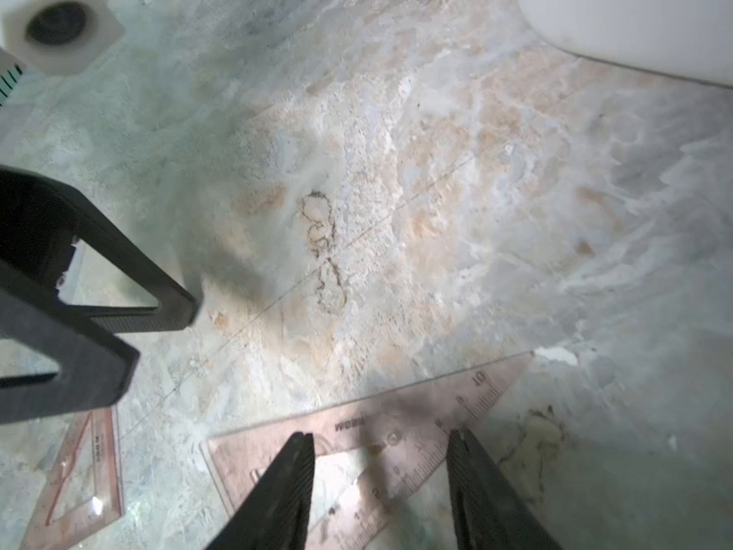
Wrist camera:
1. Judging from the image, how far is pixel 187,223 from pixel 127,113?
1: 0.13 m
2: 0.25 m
1
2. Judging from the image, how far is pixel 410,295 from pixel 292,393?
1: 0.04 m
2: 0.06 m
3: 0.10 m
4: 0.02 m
2
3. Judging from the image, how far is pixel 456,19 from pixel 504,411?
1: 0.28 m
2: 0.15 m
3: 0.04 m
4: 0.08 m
2
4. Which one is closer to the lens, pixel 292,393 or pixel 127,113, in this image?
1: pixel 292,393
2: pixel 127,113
1
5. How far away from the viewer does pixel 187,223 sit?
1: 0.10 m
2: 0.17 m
2
